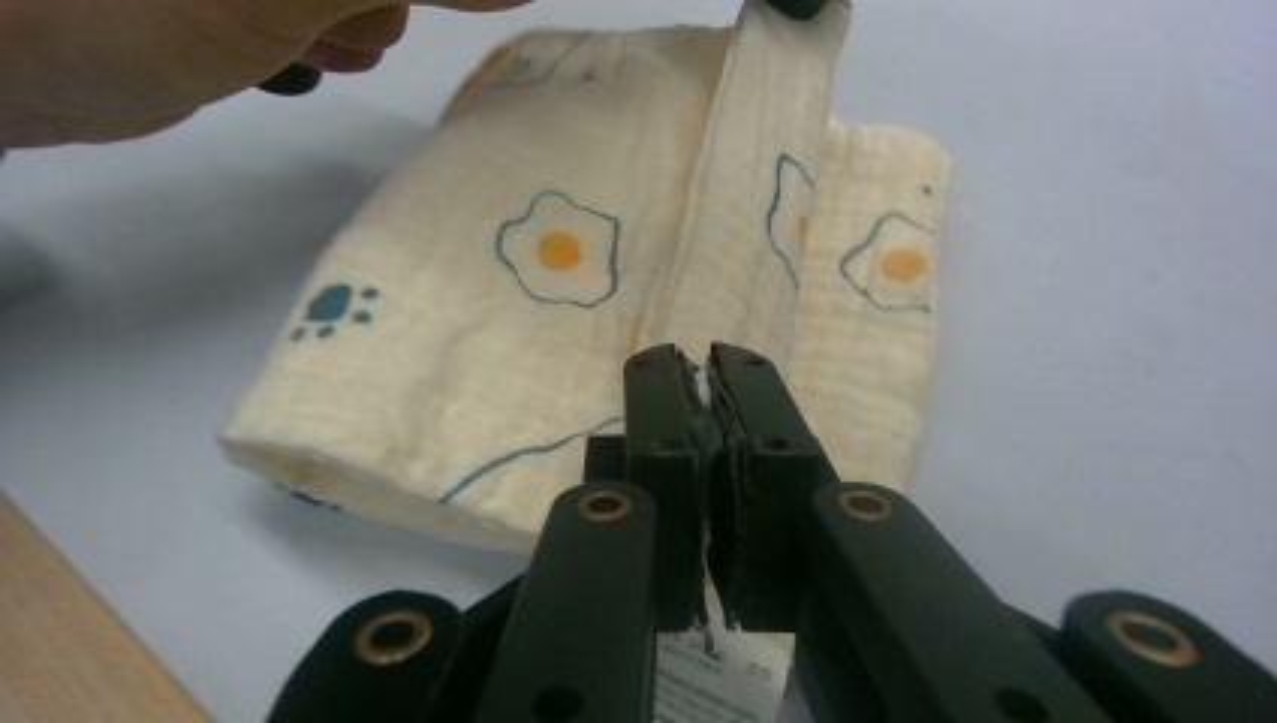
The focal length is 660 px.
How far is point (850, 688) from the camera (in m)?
0.061
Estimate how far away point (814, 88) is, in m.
0.155
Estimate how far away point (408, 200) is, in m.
0.162
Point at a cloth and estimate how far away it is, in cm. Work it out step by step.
Pixel: (636, 203)
Edge pixels: (286, 325), (936, 233)
Size in pixels = sqrt((936 - 286)**2 + (325 - 233)**2) = 656 px
Physical size ~ 14.7 cm
Depth = focal length * physical size / size in pixels = 660 * 14.7 / 656 = 14.8 cm
